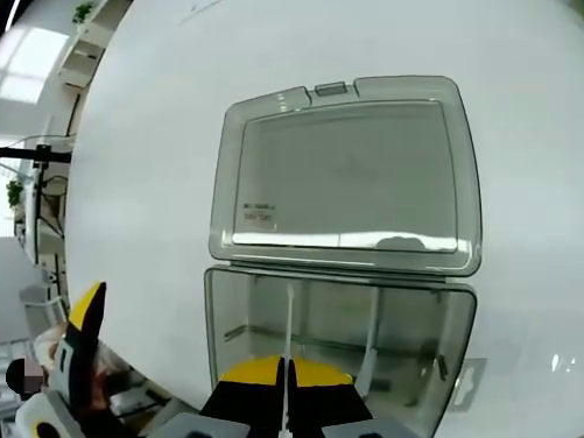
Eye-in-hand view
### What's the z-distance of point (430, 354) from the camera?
Depth: 12.8 centimeters.

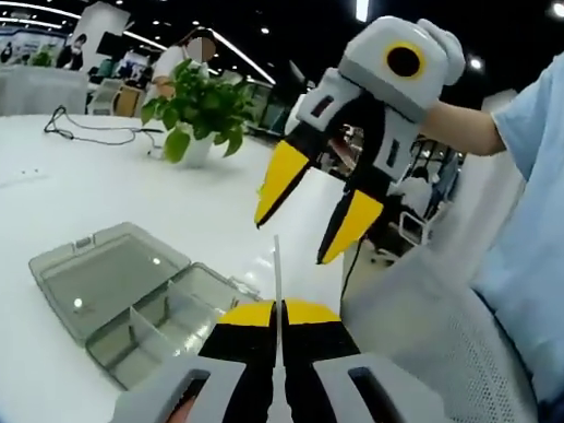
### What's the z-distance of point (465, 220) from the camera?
Depth: 170.9 centimeters.

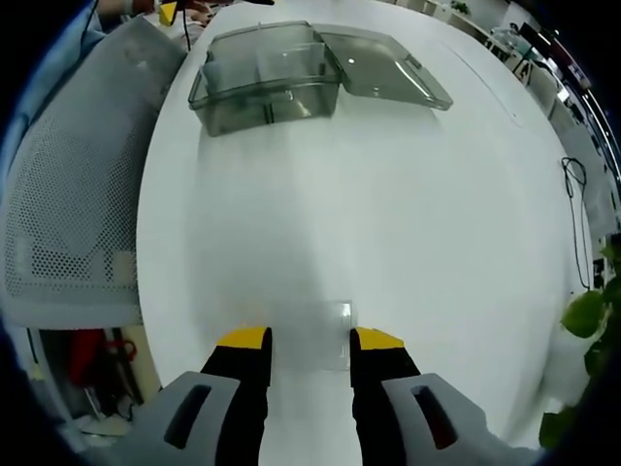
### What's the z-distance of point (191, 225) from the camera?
Depth: 13.3 centimeters.

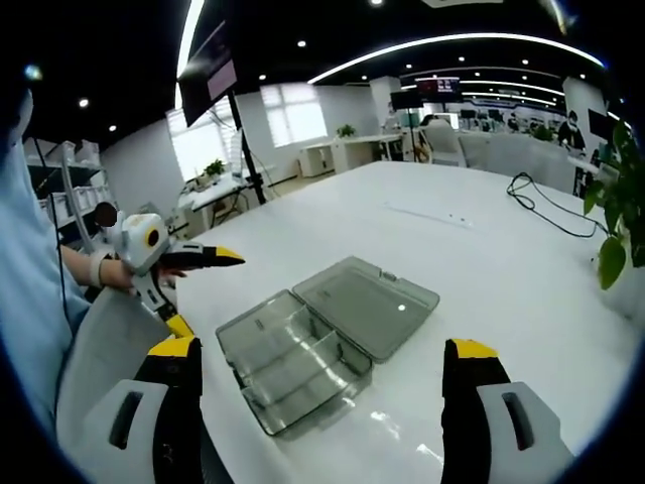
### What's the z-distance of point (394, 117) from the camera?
Depth: 339.0 centimeters.

